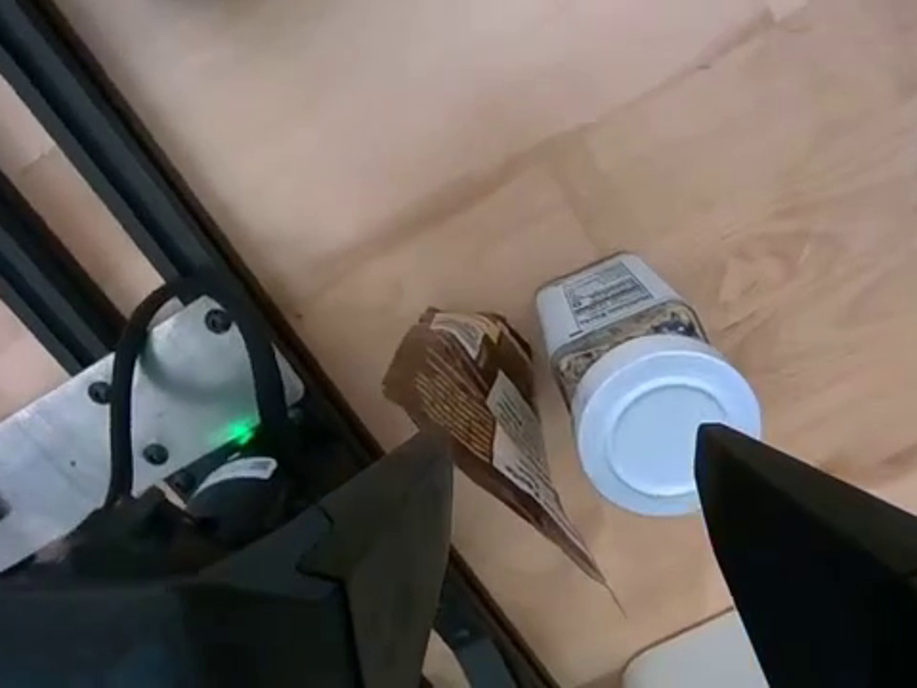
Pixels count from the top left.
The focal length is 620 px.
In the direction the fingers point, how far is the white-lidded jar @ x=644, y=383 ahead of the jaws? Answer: 36 mm
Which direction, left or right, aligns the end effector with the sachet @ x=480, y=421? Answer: Left
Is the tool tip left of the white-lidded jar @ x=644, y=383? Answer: Yes
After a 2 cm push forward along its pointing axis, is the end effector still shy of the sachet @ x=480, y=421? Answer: Yes
